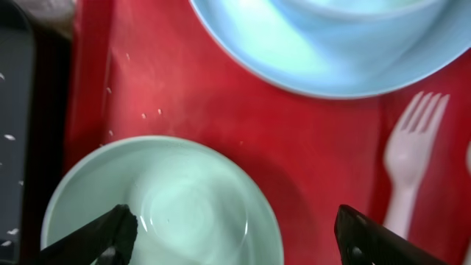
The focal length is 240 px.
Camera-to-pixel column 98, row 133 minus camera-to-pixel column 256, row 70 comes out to 0.024 m.
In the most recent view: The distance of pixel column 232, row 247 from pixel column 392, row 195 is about 0.108 m.
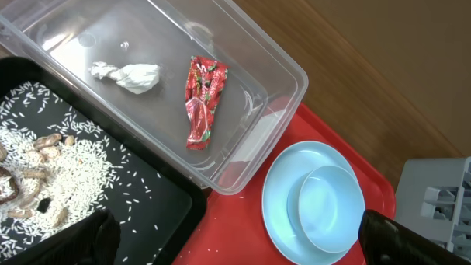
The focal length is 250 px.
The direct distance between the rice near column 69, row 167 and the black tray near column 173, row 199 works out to 0.124 m.
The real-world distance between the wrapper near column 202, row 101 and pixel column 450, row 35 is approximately 0.532 m.
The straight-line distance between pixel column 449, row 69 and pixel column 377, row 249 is 0.646 m.
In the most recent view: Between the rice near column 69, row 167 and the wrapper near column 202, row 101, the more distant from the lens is the wrapper.
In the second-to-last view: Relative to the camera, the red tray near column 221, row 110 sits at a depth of 0.155 m.
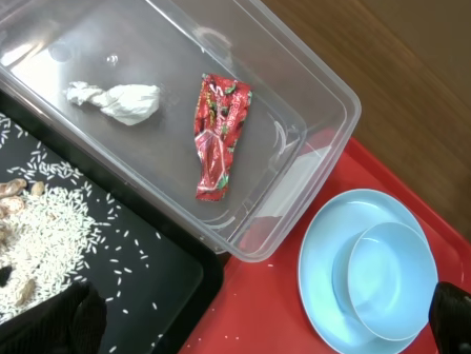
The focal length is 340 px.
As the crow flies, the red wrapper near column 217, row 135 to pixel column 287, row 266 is 0.155 m.
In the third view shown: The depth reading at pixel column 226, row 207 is 0.354 m.
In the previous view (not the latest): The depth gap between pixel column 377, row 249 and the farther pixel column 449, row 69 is 0.456 m.
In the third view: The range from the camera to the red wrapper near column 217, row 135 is 0.351 m.
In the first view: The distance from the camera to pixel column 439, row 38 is 0.136 m.
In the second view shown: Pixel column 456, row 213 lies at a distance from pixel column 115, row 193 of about 0.484 m.
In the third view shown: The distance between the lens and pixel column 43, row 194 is 0.309 m.
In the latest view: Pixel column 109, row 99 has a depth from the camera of 0.316 m.
